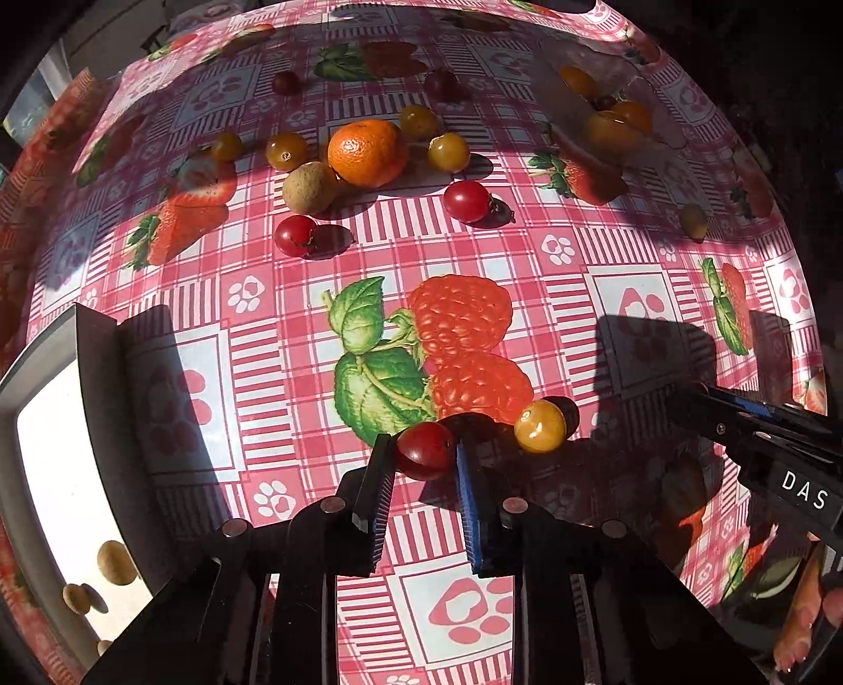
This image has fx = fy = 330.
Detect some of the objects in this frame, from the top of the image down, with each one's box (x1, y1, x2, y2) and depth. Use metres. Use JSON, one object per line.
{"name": "yellow cherry tomato", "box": [399, 104, 438, 139], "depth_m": 0.144}
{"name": "orange cherry tomato", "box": [585, 111, 642, 161], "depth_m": 0.138}
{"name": "orange tangerine", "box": [327, 119, 409, 189], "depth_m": 0.121}
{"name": "yellow cherry tomato", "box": [210, 131, 244, 162], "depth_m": 0.135}
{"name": "yellow cherry tomato", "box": [428, 132, 470, 173], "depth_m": 0.139}
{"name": "yellow cherry tomato", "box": [266, 132, 308, 172], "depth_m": 0.131}
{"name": "small brown potato", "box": [282, 162, 339, 215], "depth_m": 0.123}
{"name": "yellow cherry tomato", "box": [514, 399, 567, 454], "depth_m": 0.120}

